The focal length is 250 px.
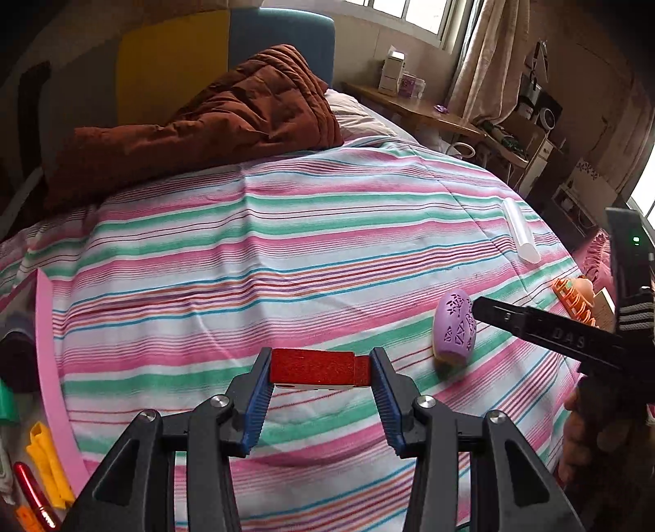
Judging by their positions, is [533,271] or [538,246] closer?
[533,271]

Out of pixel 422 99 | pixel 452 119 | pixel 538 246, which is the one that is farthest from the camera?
pixel 422 99

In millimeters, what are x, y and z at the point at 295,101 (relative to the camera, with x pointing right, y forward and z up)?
(-44, 340, 311)

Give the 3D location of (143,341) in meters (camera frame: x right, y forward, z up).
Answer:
(-0.135, 0.153, -0.042)

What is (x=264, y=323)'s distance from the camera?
18.2 centimetres

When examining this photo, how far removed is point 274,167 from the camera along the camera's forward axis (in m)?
0.301

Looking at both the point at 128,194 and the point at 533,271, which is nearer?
the point at 128,194

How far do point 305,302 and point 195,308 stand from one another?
3.52 inches

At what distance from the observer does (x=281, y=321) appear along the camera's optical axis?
18.7 cm

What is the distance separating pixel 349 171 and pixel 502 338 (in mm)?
299

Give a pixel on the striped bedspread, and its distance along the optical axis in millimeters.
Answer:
(328,229), 260 millimeters

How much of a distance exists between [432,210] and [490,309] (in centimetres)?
20.5

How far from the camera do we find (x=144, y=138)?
0.219m

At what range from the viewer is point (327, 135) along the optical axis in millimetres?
379

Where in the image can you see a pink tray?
(45, 348)

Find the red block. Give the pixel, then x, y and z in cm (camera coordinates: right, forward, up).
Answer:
[317, 368], at (-0.2, 10.5, -3.6)

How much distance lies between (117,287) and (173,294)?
2.44 inches

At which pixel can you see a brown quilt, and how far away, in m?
(213, 119), 0.262 m

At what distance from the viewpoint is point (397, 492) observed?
120 millimetres

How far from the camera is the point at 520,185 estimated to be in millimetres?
1473

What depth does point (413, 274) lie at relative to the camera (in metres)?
0.244
